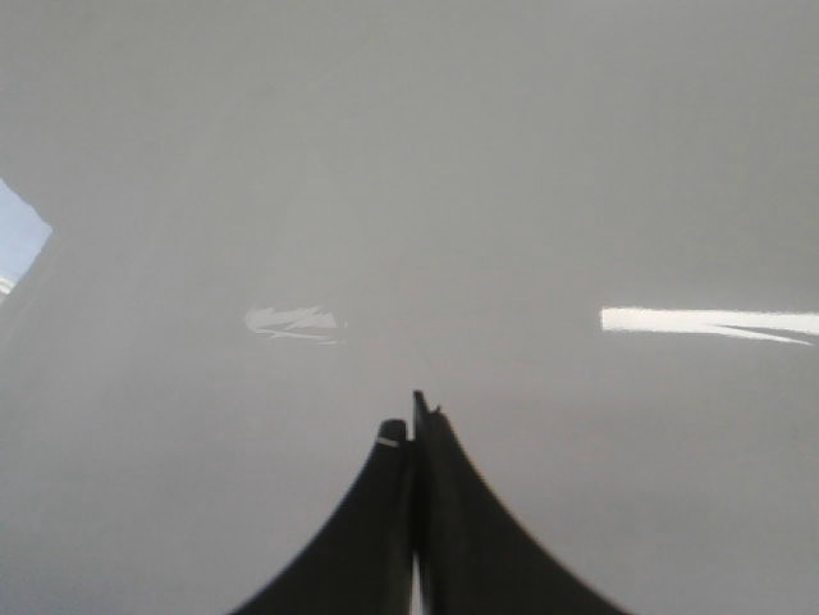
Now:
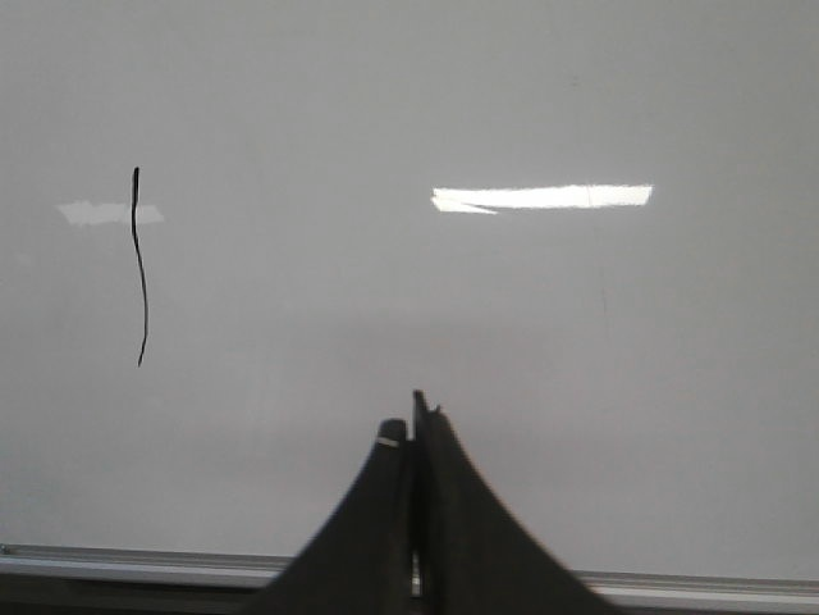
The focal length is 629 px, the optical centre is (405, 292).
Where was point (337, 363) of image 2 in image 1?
out of view
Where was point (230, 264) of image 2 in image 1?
hidden
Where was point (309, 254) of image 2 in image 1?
hidden
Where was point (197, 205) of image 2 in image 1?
hidden
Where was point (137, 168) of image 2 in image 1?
hidden
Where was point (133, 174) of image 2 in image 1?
hidden
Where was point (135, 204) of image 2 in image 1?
hidden
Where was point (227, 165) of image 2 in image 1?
hidden
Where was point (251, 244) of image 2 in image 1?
hidden
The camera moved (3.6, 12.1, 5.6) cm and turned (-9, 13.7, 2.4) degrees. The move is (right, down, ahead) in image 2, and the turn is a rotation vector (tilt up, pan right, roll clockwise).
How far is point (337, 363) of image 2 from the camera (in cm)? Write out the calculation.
Match in image 1: out of view, so can't triangulate
Depth by eye ~ 35.2 cm
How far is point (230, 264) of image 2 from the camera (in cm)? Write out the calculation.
Match in image 1: hidden, so can't triangulate
Depth by eye ~ 35.9 cm
